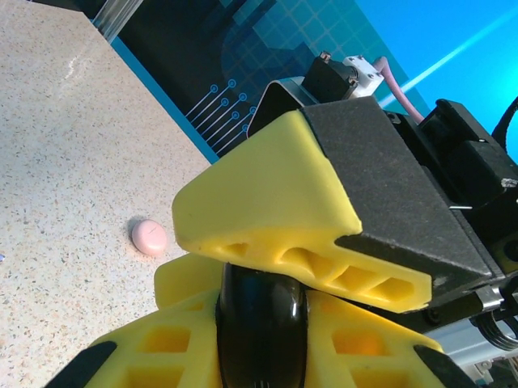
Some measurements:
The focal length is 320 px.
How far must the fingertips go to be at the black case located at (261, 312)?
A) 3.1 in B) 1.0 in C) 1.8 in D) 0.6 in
B
